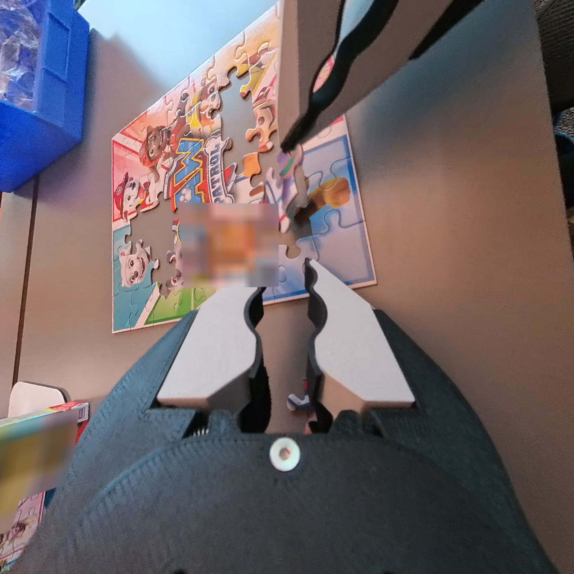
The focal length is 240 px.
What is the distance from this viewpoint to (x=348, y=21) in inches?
6.29

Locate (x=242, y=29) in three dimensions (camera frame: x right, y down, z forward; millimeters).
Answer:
(-38, -219, 205)

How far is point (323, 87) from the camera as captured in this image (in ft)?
0.389

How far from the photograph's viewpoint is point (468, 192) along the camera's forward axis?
120 millimetres

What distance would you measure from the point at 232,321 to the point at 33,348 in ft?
1.391

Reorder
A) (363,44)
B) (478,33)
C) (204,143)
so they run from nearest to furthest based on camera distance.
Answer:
1. (363,44)
2. (478,33)
3. (204,143)

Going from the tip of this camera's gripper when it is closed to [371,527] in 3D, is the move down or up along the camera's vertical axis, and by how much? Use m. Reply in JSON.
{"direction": "down", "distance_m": 0.055}

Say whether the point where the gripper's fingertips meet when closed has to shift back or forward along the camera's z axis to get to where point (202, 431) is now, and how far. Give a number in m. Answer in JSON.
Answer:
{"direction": "back", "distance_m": 0.088}

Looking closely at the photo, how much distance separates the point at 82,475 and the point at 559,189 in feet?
0.618

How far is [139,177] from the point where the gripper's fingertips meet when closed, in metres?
0.213

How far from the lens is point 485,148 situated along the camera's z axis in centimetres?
11.9

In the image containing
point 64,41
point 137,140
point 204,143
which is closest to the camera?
point 204,143

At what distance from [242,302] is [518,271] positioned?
0.124m

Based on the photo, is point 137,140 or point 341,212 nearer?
point 341,212

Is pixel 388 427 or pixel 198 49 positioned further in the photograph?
pixel 198 49

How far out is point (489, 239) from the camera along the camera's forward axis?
0.376ft

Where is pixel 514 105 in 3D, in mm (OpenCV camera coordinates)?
(109, -86, 115)

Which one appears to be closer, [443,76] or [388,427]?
[388,427]

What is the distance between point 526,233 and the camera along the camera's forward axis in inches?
4.28

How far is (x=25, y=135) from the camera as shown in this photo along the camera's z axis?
30.4cm

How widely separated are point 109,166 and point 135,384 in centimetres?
32.6

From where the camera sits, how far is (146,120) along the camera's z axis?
26.0 cm

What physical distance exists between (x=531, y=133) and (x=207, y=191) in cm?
20.4

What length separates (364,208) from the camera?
0.471 feet

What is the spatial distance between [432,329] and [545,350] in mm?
41

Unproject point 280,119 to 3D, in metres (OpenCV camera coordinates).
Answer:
(-0.003, -0.086, 0.123)

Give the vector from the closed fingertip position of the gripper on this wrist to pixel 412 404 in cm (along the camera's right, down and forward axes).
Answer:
(3.2, 4.6, -8.9)
